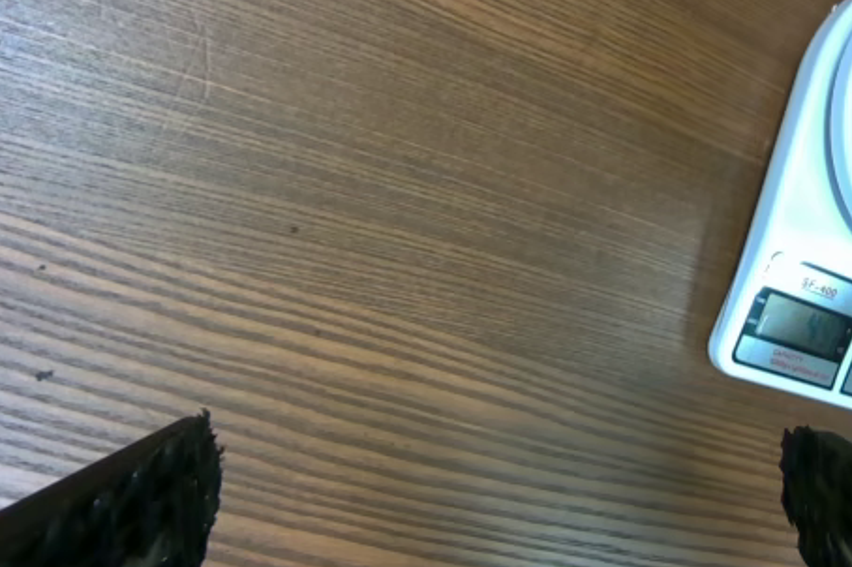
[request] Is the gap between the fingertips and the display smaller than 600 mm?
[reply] Yes
